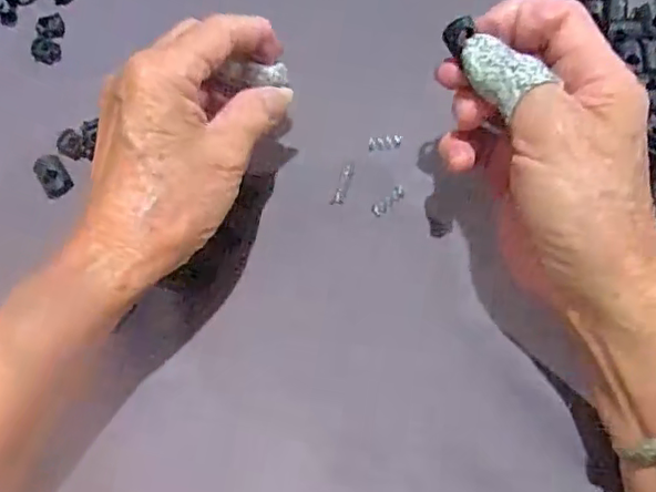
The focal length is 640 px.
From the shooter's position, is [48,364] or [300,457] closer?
[48,364]

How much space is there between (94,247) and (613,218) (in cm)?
19.0

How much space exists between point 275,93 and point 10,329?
15.5 centimetres

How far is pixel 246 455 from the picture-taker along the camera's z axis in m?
0.29

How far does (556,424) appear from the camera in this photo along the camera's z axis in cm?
29.2

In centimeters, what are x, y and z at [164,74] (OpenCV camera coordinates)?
(-6.6, -6.9, 25.5)

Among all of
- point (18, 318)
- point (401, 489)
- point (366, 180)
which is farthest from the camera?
point (366, 180)

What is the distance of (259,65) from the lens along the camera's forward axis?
305 millimetres

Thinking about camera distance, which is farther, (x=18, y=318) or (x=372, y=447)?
(x=372, y=447)

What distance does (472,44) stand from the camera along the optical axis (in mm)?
263

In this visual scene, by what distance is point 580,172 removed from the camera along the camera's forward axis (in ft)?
0.74

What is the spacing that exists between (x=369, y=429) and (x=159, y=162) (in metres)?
0.16

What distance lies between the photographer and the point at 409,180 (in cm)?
33.8

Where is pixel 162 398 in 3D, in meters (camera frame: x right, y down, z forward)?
(-0.077, 0.071, 0.297)

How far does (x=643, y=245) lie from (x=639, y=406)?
6.4 centimetres

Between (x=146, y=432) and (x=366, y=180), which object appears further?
(x=366, y=180)

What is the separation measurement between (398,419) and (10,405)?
0.17m

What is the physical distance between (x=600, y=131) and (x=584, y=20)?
0.06 metres

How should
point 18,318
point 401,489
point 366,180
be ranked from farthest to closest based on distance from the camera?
point 366,180, point 401,489, point 18,318

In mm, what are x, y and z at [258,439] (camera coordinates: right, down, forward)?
(-32, 90, 295)

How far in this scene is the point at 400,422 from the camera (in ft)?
0.98

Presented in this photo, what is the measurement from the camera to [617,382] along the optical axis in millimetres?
248

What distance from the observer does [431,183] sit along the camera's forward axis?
0.34 m
